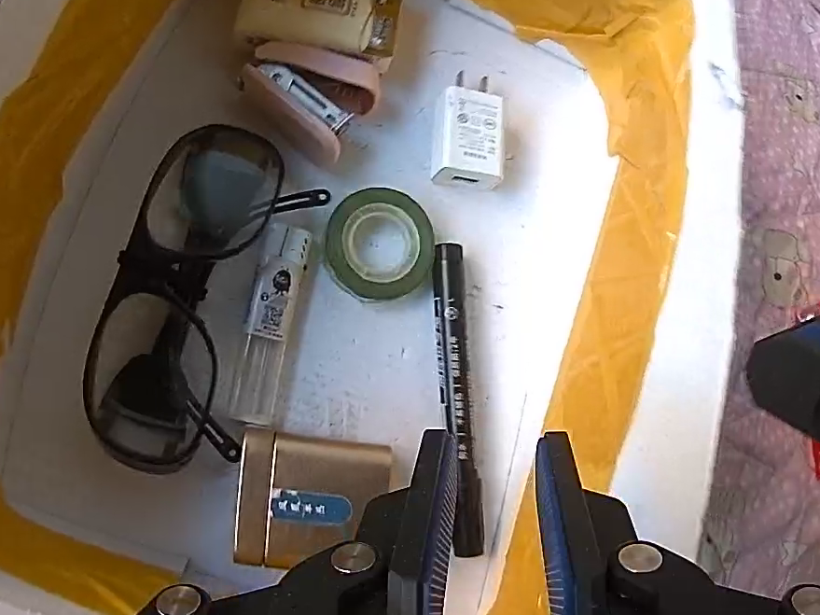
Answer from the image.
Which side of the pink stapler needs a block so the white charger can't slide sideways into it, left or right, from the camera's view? right
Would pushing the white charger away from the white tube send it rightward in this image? yes
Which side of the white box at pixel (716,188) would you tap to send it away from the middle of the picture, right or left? left
